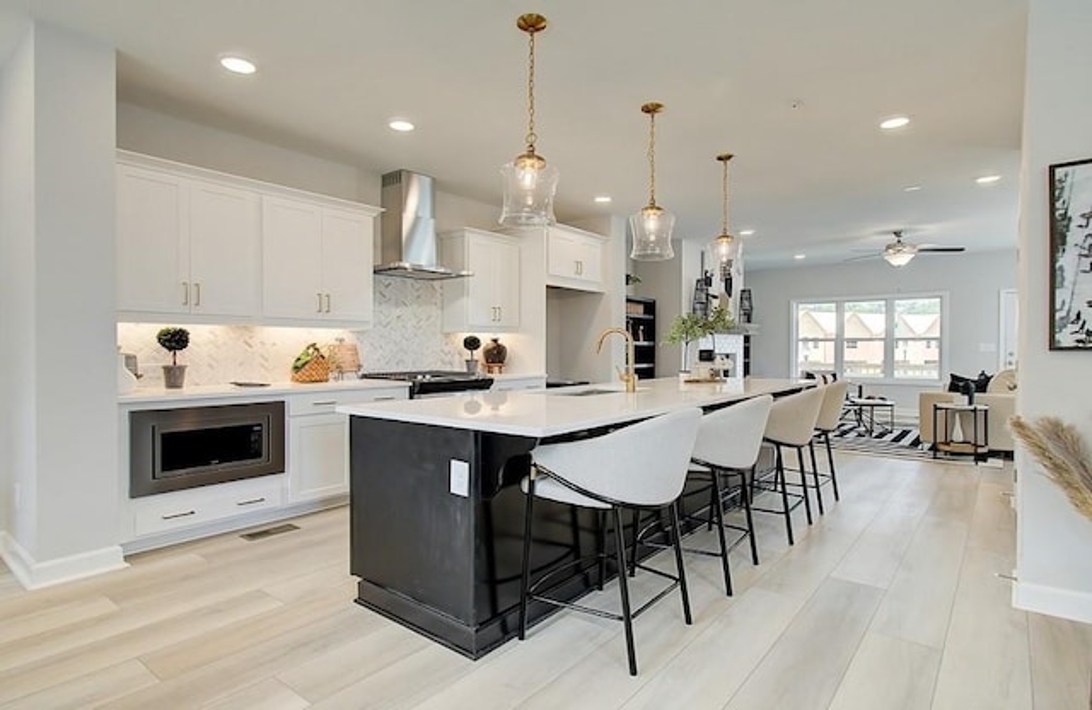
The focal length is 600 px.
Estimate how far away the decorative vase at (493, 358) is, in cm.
605.5
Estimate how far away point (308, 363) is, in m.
4.371
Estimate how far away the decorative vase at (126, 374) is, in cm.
328.5
